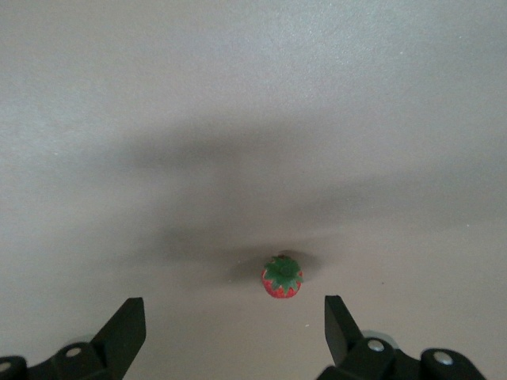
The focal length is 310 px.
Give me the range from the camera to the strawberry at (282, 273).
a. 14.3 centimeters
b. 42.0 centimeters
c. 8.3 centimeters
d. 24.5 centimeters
d. 24.5 centimeters
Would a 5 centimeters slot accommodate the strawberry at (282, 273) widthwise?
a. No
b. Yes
b. Yes
